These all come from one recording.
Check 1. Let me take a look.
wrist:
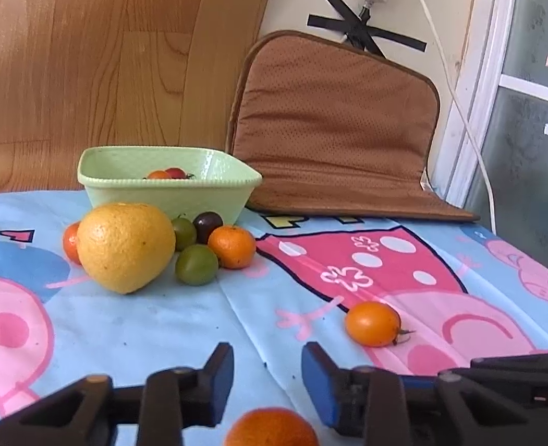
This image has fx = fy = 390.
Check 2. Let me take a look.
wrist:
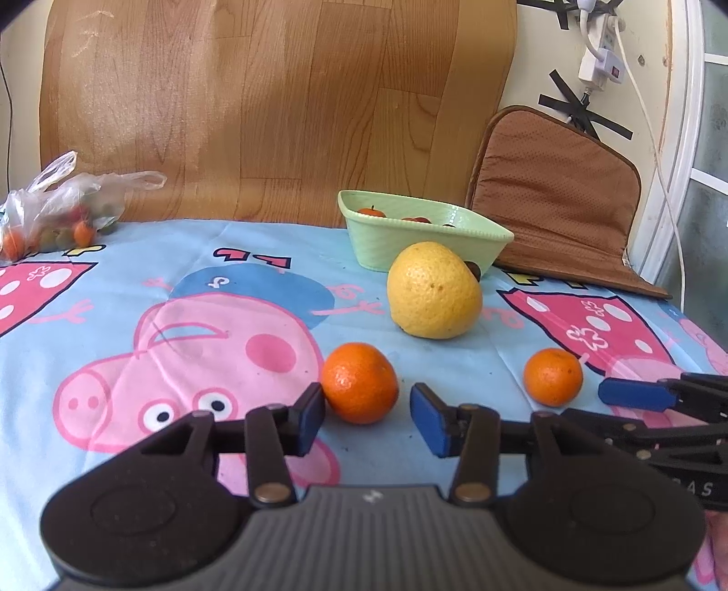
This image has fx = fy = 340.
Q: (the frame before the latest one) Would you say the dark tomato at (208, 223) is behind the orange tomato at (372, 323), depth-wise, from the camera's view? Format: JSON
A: {"estimate": true}
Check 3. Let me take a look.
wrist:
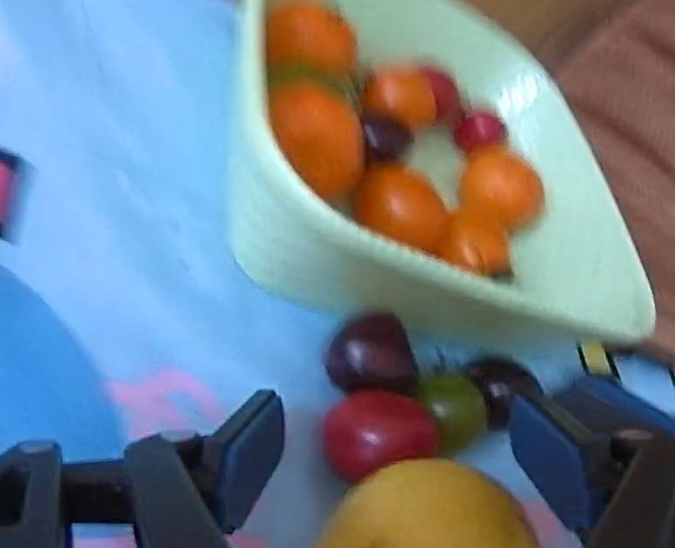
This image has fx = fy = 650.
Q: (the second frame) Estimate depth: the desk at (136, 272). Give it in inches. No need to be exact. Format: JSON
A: {"estimate_in": 10}
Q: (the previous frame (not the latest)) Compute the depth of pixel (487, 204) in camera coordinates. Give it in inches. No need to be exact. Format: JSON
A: {"estimate_in": 19}
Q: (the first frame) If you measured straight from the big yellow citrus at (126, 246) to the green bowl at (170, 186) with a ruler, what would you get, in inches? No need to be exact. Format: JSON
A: {"estimate_in": 4}
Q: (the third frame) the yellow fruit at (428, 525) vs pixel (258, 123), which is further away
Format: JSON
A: {"estimate": "pixel (258, 123)"}
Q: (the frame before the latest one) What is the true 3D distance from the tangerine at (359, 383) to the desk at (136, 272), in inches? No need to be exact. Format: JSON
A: {"estimate_in": 9}
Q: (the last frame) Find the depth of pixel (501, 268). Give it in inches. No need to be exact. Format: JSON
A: {"estimate_in": 9}
